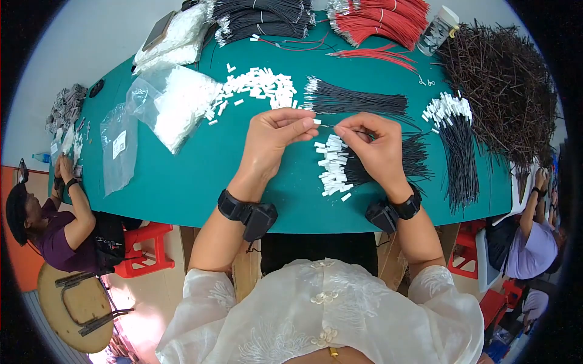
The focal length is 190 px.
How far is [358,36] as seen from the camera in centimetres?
32.2

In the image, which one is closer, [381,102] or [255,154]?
[255,154]

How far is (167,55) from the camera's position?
0.327m

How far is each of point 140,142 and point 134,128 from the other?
0.062 m

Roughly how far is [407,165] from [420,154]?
0.049 metres

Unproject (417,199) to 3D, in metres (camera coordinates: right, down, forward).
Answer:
(0.201, 0.021, 0.238)

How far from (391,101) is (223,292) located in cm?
48.4

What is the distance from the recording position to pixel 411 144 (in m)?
0.320

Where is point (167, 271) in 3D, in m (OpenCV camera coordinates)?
(-0.834, 0.600, 0.997)

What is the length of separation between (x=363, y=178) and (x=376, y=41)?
376 mm

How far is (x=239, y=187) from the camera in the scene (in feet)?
0.830

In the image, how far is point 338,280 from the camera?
0.273m

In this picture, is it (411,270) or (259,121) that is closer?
(259,121)

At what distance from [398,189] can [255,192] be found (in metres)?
0.205

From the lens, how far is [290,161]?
1.096ft

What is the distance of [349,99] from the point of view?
1.083 ft

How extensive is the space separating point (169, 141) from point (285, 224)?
0.950 feet

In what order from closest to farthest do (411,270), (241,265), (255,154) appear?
(255,154) < (411,270) < (241,265)

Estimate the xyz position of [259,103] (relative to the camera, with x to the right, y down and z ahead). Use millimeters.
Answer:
(-56, -164, 345)

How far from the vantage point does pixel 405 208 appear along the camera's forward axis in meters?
0.247

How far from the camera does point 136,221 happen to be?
0.838 m

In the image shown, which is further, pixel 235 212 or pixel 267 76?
pixel 267 76

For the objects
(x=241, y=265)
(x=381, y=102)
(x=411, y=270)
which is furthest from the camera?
(x=241, y=265)
